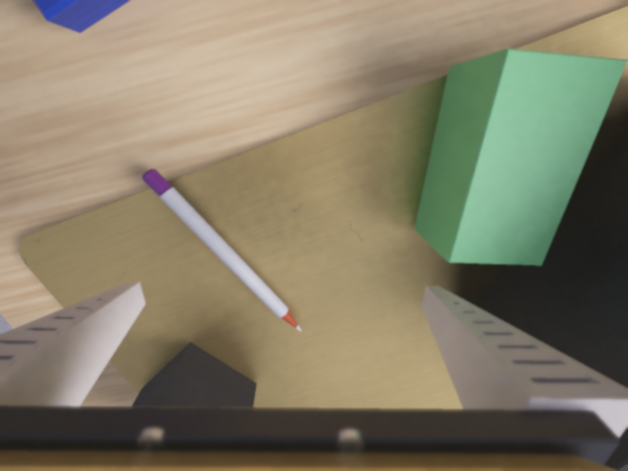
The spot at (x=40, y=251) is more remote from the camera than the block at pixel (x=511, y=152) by 1.7 inches.
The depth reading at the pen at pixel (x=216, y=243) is 5.3 inches.
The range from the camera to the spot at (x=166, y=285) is 5.9 inches.
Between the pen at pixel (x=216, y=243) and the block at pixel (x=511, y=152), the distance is 4.8 inches.
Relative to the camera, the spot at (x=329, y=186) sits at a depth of 5.2 inches.
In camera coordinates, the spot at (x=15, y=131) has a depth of 4.7 inches.
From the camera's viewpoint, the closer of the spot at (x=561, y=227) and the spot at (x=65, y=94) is the spot at (x=65, y=94).
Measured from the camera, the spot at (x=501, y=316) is 5.7 inches away.
